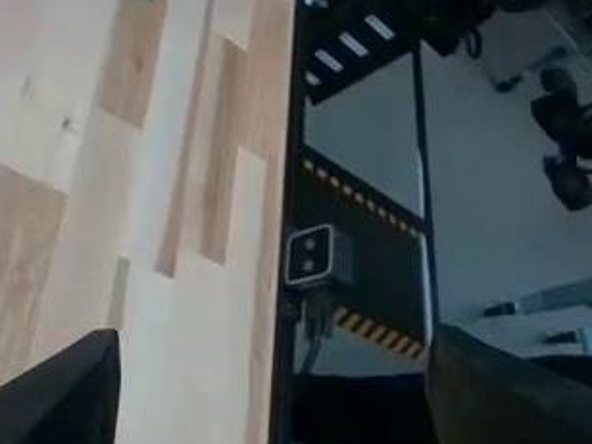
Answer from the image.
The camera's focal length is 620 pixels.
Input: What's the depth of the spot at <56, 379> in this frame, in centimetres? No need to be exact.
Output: ~8 cm
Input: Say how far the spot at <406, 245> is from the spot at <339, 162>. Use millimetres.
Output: ~395 mm
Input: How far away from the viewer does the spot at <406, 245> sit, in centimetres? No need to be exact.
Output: ~226 cm
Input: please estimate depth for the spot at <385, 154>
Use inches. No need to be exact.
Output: ~93 in
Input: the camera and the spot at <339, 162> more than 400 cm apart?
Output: no
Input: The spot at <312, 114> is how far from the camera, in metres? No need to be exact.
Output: ~2.09 m
